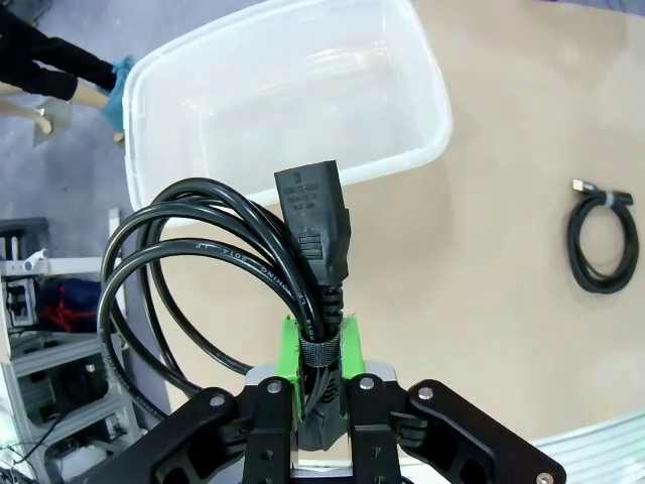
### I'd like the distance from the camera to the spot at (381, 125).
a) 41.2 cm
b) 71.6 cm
a) 41.2 cm

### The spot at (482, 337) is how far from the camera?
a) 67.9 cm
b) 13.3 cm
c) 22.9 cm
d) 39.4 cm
d) 39.4 cm

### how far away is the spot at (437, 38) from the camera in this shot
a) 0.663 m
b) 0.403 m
b) 0.403 m

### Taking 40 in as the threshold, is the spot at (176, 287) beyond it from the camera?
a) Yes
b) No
b) No

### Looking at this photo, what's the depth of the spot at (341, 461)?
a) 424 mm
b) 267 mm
a) 424 mm

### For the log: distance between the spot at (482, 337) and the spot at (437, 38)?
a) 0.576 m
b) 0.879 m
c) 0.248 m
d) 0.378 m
d) 0.378 m

